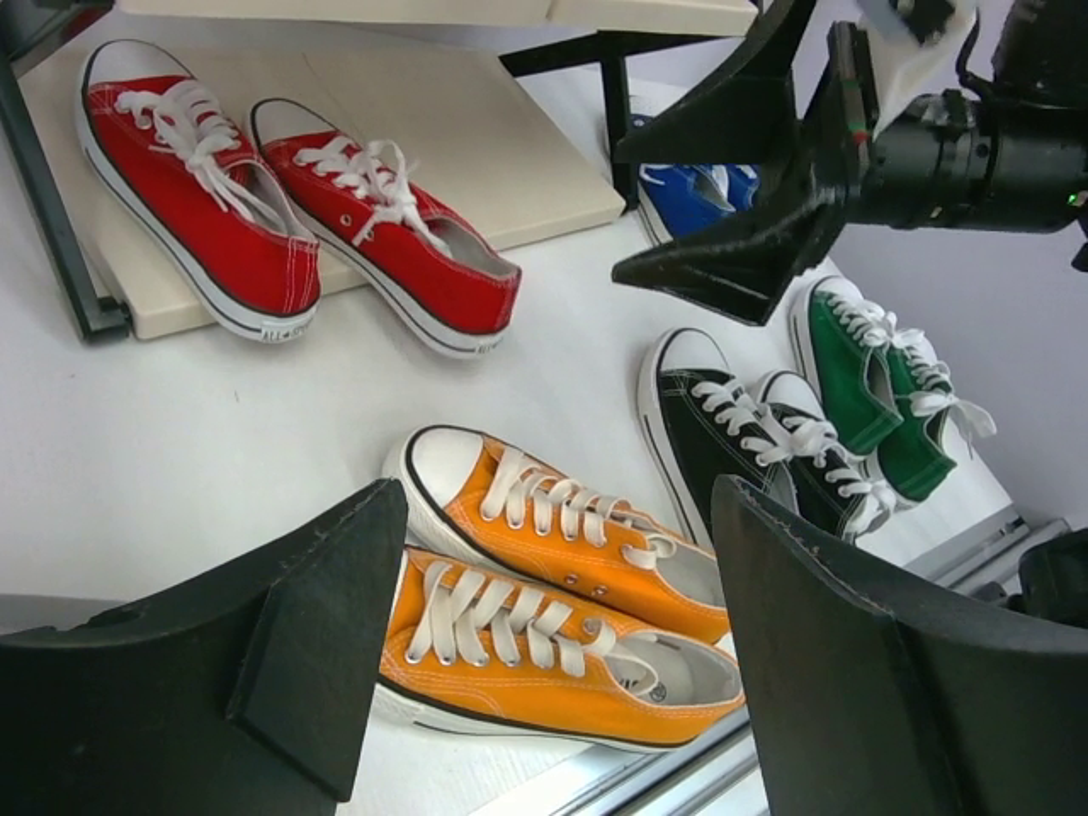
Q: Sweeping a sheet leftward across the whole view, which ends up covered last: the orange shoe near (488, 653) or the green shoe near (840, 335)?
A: the orange shoe
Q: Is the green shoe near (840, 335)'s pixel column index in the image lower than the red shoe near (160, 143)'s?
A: no
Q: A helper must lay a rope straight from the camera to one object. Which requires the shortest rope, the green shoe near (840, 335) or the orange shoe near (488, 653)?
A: the orange shoe
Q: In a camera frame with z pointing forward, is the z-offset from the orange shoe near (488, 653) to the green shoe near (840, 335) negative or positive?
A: positive
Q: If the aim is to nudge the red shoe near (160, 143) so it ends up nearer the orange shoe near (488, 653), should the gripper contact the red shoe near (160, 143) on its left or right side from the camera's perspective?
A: left
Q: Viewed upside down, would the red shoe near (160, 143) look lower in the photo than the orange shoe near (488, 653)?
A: yes
